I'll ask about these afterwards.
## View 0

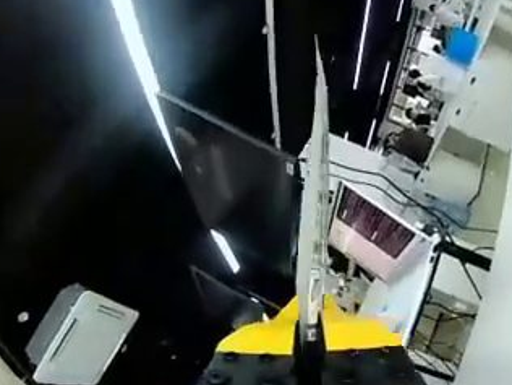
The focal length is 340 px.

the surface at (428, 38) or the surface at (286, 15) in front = surface at (286, 15)
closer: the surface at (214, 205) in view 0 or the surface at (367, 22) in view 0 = surface at (214, 205) in view 0
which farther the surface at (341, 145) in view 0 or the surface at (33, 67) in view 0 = surface at (341, 145) in view 0
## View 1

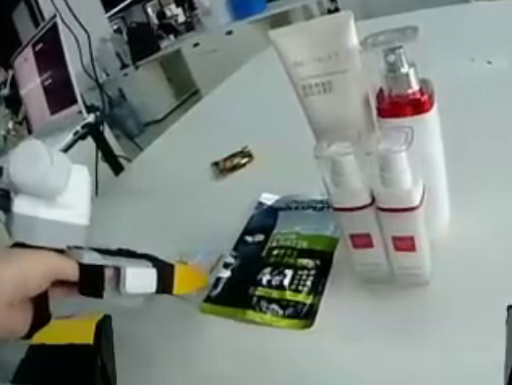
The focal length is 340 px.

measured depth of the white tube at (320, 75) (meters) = 0.22
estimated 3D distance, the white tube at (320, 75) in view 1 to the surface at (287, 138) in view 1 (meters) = 0.29
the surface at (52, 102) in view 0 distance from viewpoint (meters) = 1.82
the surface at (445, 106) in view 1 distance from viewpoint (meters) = 0.40
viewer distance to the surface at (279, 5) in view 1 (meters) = 2.55
